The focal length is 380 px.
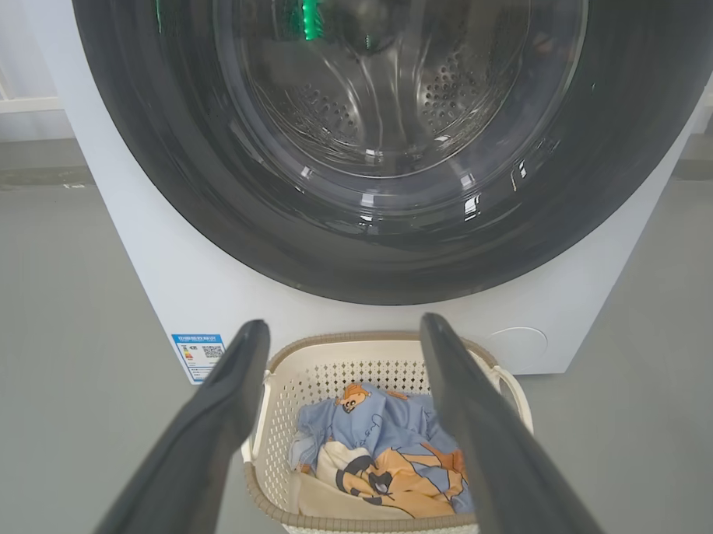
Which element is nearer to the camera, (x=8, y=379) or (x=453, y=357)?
(x=453, y=357)

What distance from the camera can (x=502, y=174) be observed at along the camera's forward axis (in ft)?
1.239

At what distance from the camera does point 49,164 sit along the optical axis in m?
0.997

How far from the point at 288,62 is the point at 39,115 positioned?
1087mm

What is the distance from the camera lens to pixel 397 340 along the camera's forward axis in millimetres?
500

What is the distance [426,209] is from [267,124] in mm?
179

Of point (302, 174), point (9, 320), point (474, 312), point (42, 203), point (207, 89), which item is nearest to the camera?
point (207, 89)

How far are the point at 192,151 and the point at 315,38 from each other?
0.486 ft

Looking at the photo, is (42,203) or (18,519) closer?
(18,519)

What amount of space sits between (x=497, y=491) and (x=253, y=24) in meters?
0.362

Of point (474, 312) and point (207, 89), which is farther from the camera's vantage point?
point (474, 312)

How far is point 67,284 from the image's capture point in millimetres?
756

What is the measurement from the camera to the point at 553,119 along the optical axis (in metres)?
0.339

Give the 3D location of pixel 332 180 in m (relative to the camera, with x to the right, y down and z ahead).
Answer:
(-0.025, -0.090, 0.405)

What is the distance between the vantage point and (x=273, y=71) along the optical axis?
1.134ft

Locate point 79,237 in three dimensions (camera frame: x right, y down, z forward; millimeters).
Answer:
(-636, -67, 876)

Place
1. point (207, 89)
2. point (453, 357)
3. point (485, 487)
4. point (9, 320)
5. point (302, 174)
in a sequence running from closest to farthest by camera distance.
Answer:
1. point (485, 487)
2. point (453, 357)
3. point (207, 89)
4. point (302, 174)
5. point (9, 320)

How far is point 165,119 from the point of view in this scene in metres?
0.314

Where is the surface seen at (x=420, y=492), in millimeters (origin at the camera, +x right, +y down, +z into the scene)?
(64, 226, 390)

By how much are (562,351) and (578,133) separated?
13.14 inches

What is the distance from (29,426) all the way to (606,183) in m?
0.765

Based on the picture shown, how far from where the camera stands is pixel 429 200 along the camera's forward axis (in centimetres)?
40.4

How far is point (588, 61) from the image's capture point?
0.304 metres
